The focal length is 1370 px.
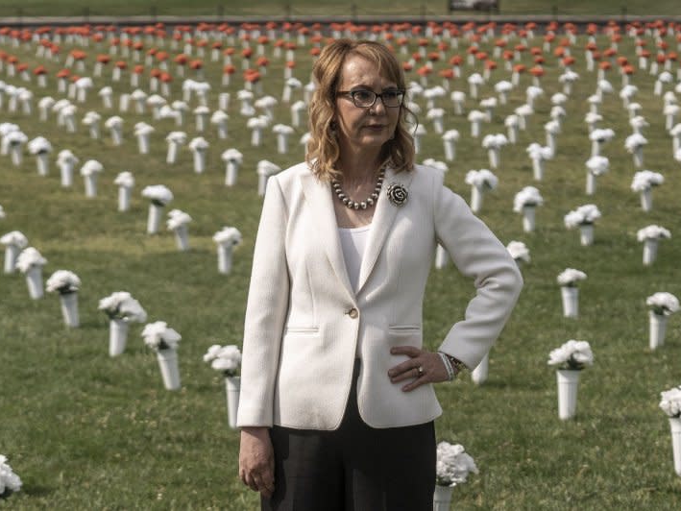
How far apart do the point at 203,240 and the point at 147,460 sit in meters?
9.89

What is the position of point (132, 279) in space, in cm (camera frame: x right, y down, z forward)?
(-270, 31, 1772)

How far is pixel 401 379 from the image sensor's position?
16.6 ft

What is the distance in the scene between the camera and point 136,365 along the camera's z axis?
1343 centimetres

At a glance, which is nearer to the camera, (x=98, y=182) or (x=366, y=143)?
(x=366, y=143)

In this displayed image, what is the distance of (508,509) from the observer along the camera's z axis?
29.7 feet

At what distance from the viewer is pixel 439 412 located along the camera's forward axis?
5271mm

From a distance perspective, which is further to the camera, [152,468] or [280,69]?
[280,69]

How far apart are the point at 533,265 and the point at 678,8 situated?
4884 centimetres

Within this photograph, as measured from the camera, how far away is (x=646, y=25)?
1713 inches

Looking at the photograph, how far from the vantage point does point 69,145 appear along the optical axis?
27.5 meters

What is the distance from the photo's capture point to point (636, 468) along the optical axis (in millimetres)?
9875

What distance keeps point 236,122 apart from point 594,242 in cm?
1252

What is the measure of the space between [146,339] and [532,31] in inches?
1321

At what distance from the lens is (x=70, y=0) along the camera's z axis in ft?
230

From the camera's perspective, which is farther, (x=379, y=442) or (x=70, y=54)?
(x=70, y=54)

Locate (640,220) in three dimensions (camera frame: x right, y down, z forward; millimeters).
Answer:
(4578, -536, 20826)

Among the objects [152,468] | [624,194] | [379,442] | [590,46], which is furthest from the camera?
[590,46]

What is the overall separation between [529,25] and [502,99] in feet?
30.1

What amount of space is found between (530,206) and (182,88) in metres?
16.1

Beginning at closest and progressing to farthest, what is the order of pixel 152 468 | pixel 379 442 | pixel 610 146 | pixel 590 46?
pixel 379 442 < pixel 152 468 < pixel 610 146 < pixel 590 46

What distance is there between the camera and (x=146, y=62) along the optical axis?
38041mm

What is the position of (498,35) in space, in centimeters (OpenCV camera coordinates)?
(520, -728, 4506)
